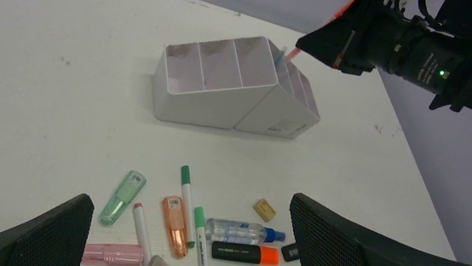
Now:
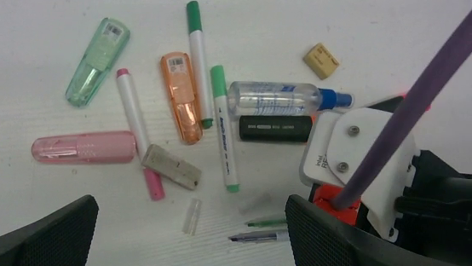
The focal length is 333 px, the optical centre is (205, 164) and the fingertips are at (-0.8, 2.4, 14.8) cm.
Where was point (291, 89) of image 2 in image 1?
[246, 226]
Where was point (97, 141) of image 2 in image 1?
[117, 250]
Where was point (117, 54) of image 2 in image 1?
[136, 193]
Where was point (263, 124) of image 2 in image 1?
[228, 248]
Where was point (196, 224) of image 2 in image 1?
out of view
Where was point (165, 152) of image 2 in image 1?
[163, 261]
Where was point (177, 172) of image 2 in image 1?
out of view
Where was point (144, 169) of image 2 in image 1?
out of view
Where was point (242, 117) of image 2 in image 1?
[214, 242]
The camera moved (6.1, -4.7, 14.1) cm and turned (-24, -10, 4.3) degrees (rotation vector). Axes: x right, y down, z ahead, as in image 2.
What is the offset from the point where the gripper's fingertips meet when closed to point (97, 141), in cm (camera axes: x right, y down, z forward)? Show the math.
In image 1: (117, 250)
Lens distortion: small
With the camera's turn undone = (117, 250) rotated by (24, 10, -4.3) degrees = (180, 111)
Disparity in x = 180 - 97 = 83 px
Pixels from centre = 180 - 205 = -25 px
Depth = (focal length * move right - pixels from centre * move ahead) / disparity = (333 * 6.1 - (-25) * 14.1) / 83 = (2031.3 - (-352.5)) / 83 = 2383.8 / 83 = 28.7 cm
Right of the camera = (x - centre x) * depth / focal length = (97 - 205) * 28.7 / 333 = -9.3 cm
Down from the camera = (y - centre y) * depth / focal length = (141 - 164) * 28.7 / 333 = -2.0 cm
From the fingertips = (right, down, depth) - fingertips = (-9.3, -2.0, 28.7) - (-0.8, 2.4, 14.8) = (-8.5, -4.4, 13.9) cm
Between the fingers? no
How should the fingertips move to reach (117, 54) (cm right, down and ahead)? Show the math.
In image 1: (136, 193)
Lens distortion: small
With the camera's turn undone = (136, 193) rotated by (24, 10, -4.3) degrees = (191, 53)
Disparity in x = 191 - 117 = 74 px
Pixels from centre = 191 - 205 = -14 px
Depth = (focal length * move right - pixels from centre * move ahead) / disparity = (333 * 6.1 - (-14) * 14.1) / 74 = (2031.3 - (-197.4)) / 74 = 2228.7 / 74 = 30.1 cm
Right of the camera = (x - centre x) * depth / focal length = (117 - 205) * 30.1 / 333 = -8.0 cm
Down from the camera = (y - centre y) * depth / focal length = (54 - 164) * 30.1 / 333 = -9.9 cm
From the fingertips = (right, down, depth) - fingertips = (-8.0, -9.9, 30.1) - (-0.8, 2.4, 14.8) = (-7.2, -12.3, 15.3) cm
Between the fingers? no
